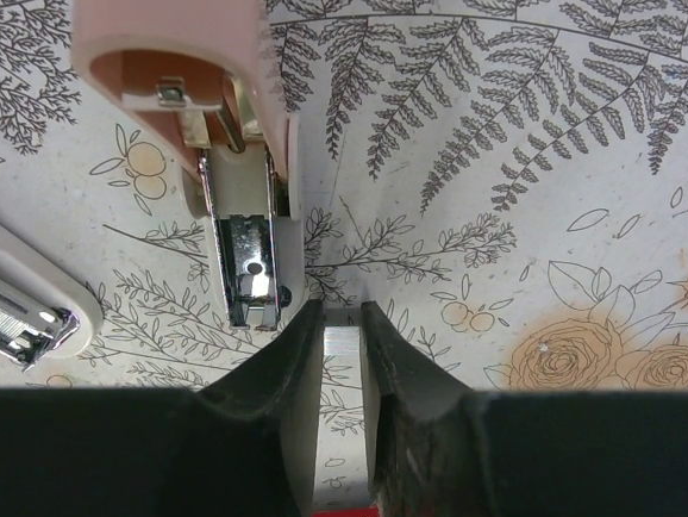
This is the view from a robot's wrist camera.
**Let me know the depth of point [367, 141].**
12.5 centimeters

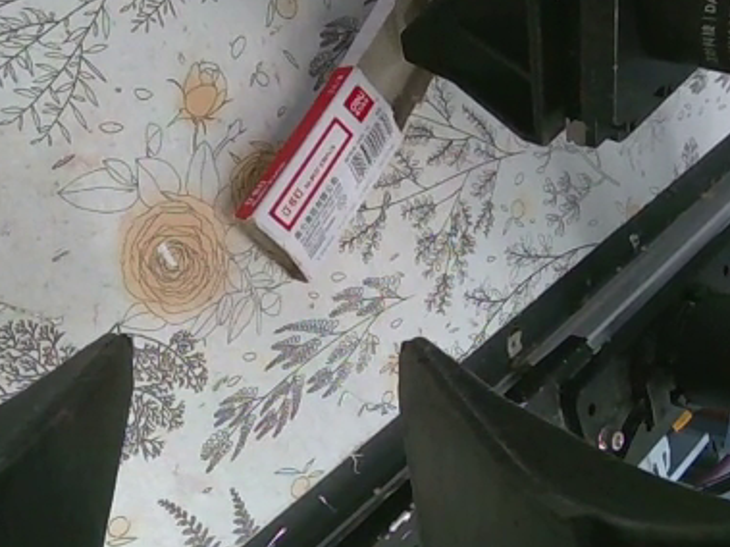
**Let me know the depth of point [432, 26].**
26.7 centimeters

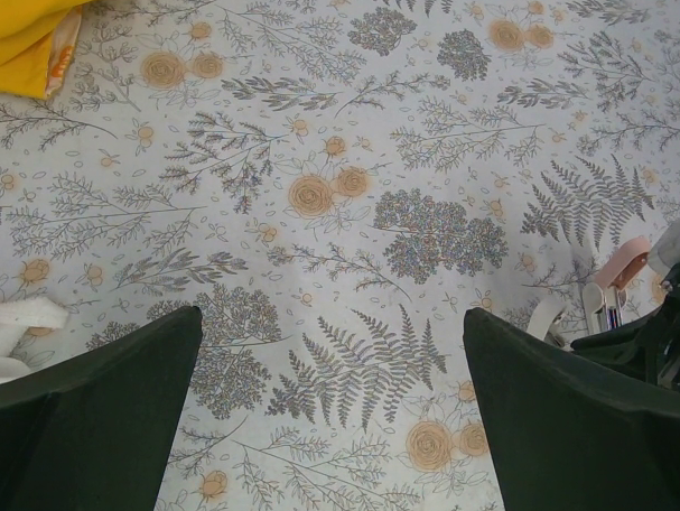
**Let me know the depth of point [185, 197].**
37.9 centimeters

